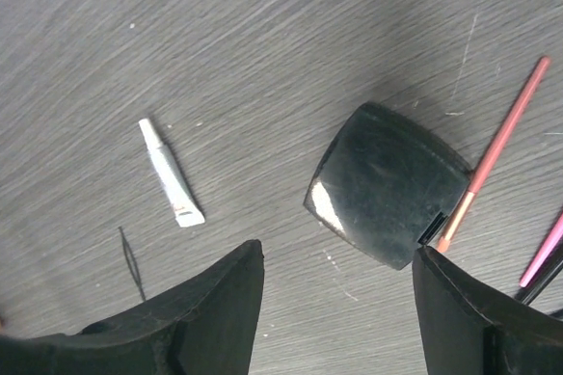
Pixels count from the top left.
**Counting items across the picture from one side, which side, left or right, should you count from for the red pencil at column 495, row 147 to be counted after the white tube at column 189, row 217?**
left

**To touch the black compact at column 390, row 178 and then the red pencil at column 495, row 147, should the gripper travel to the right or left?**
right

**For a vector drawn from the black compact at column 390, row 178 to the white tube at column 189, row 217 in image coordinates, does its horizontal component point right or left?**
left

